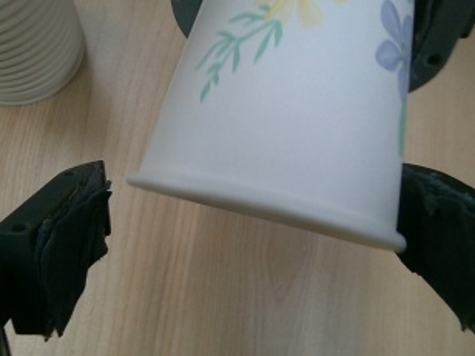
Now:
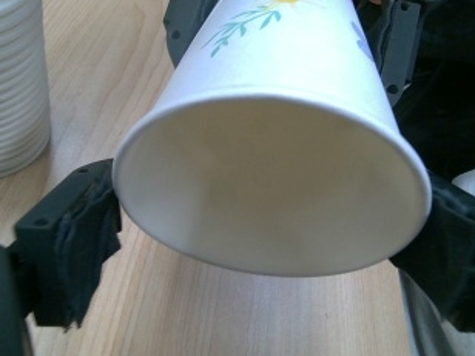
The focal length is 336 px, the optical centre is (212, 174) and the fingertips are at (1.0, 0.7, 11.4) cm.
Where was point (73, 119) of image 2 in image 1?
[105, 21]
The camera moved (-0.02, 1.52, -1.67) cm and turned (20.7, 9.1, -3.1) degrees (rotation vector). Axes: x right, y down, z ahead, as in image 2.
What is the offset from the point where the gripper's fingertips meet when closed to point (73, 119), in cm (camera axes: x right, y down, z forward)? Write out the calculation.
In image 1: (105, 21)
Lens distortion: small
With the camera's turn undone = (105, 21) rotated by (-20.7, -9.1, 3.1) degrees = (61, 140)
Shift in y = 140 - 119 = 21 px
Pixels from centre = 140 - 174 = -34 px
Depth = (focal length · move down - pixels from centre · move ahead) / shift = (336 · 1.52 - (-34) · (-1.67)) / 21 = (510.72 - 56.78) / 21 = 453.94 / 21 = 21.6 cm
Right of the camera = (x - centre x) · depth / focal length = (73 - 212) · 21.6 / 336 = -8.9 cm
Down from the camera = (y - centre y) · depth / focal length = (119 - 174) · 21.6 / 336 = -3.5 cm
From the fingertips = (right, down, depth) - fingertips = (-8.9, -3.5, 21.6) - (1.0, 0.7, 11.4) = (-9.9, -4.2, 10.2) cm
Between the fingers? no
